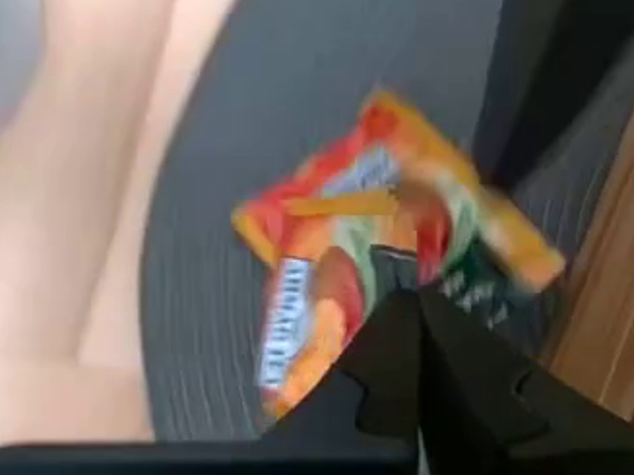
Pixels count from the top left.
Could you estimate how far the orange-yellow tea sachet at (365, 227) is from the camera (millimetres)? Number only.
182

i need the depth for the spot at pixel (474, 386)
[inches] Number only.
3

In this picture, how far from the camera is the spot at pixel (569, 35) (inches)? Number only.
3

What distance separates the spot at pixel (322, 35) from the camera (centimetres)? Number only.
20

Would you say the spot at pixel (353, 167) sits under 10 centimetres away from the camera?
no

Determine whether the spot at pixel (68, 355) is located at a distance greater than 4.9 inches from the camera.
yes

